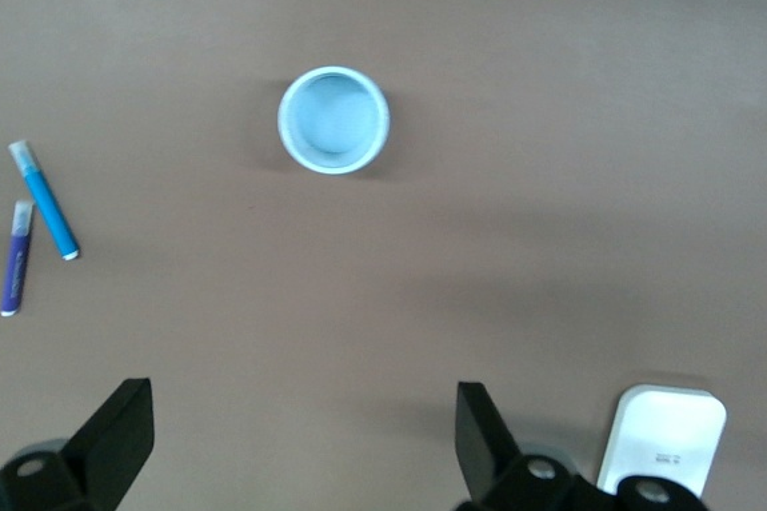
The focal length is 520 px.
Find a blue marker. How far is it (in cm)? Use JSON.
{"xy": [19, 150], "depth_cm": 53.2}
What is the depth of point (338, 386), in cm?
59.7
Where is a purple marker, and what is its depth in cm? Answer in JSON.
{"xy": [19, 240], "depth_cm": 54.9}
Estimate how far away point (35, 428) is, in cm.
61.0
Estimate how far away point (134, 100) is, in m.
0.525
